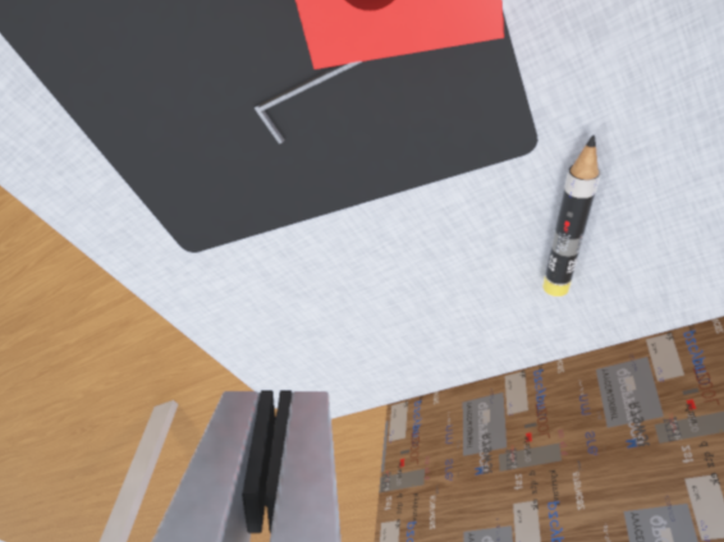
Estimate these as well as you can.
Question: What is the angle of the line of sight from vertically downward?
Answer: roughly 45 degrees

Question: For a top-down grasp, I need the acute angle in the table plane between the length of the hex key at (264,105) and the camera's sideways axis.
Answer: roughly 28 degrees

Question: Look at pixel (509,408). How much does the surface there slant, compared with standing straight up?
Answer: roughly 0 degrees

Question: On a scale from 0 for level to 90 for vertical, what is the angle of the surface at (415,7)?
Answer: roughly 0 degrees

